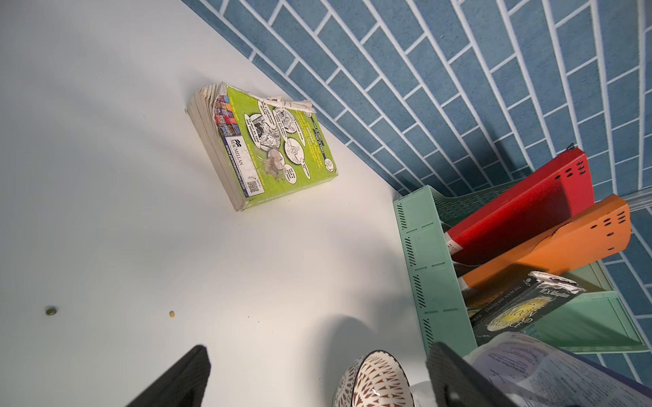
**Question:** Work out how far left or right the bowl at [374, 383] is from the claw.
**Answer:** 6.9cm right to line up with the bowl at [374, 383].

**Question:** How far in front of the end effector tip, along its axis, is the green book at [268, 150]?
**Answer:** Estimated 22.1cm.

**Question:** Give me the in-plane correction for aiming the gripper at the green book at [268, 150].
**Answer:** Jog 6.2cm left and 3.1cm up.

**Question:** What is the depth gap between the gripper fingertips and the bowl at [374, 383], along the approach direction only?
**Answer:** Around 10.3cm forward.

**Question:** Need the vertical delta between the gripper's pointing axis and the bowl at [374, 383] in end-effector coordinates.
**Answer:** That's 20.9cm down, gripper frame.

